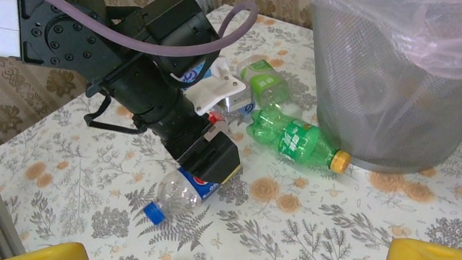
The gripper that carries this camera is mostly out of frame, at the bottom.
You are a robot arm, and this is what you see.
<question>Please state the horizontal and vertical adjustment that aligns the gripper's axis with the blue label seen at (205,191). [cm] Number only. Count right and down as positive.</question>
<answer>[-4.1, 17.9]</answer>
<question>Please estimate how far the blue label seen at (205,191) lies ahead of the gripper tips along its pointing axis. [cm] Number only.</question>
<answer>29.5</answer>
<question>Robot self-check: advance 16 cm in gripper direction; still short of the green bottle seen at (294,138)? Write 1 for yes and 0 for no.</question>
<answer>1</answer>
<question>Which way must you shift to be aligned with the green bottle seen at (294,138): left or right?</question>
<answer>right</answer>
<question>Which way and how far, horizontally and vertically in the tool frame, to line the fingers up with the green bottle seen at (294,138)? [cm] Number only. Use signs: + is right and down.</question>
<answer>[8.6, 10.3]</answer>
